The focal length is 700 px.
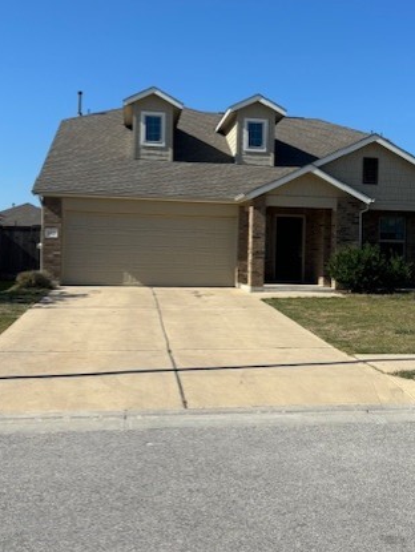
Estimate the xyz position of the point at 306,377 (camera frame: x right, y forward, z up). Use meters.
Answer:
(1.27, 8.98, -1.29)

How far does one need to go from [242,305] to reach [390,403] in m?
9.82

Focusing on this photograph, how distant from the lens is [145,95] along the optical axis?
23194 millimetres

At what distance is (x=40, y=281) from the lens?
68.6 feet

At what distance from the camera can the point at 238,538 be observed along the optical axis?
428 centimetres

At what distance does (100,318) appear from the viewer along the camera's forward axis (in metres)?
14.5

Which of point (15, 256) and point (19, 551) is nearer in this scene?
point (19, 551)

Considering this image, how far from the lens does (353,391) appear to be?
8.22m

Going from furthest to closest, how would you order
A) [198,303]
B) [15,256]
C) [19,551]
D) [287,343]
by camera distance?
[15,256] > [198,303] > [287,343] > [19,551]

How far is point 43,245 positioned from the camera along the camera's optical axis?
21.3 meters

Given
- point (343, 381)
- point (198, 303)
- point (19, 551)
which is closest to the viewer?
point (19, 551)

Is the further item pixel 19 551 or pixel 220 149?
pixel 220 149

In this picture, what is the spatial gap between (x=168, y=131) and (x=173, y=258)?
4.58m

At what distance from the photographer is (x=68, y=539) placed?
429cm

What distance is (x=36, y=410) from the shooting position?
7.38 metres

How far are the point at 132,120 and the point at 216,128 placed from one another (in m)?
3.79

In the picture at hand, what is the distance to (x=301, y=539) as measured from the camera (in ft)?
14.0

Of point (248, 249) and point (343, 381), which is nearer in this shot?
point (343, 381)

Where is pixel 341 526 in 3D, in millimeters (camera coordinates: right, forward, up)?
(840, 4443, -1566)

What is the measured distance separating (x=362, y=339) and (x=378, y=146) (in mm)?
12303

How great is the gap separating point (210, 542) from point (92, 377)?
190 inches

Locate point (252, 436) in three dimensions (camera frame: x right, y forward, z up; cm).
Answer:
(41, 653, -148)

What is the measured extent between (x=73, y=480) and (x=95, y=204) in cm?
1692
